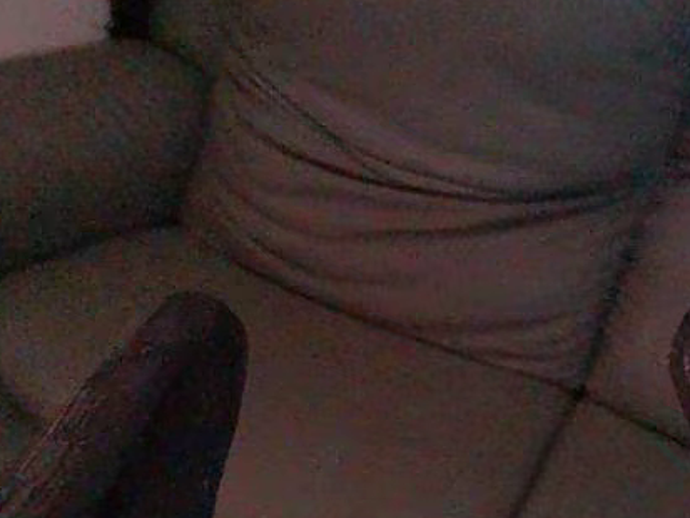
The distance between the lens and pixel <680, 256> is 24 inches.
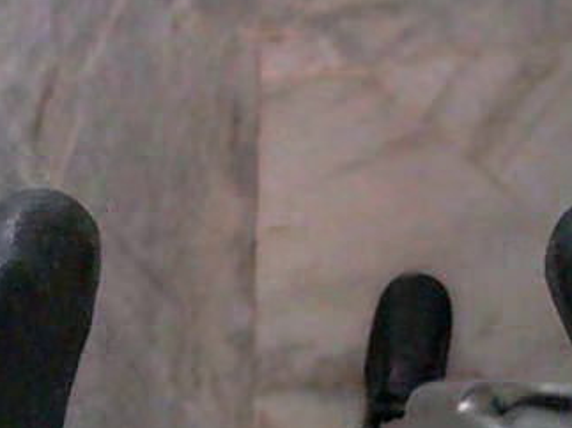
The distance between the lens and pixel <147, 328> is 27 inches.
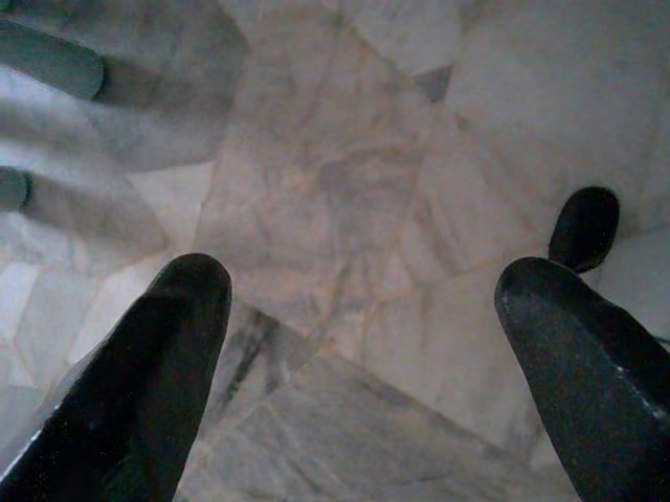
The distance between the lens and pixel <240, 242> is 27 inches.
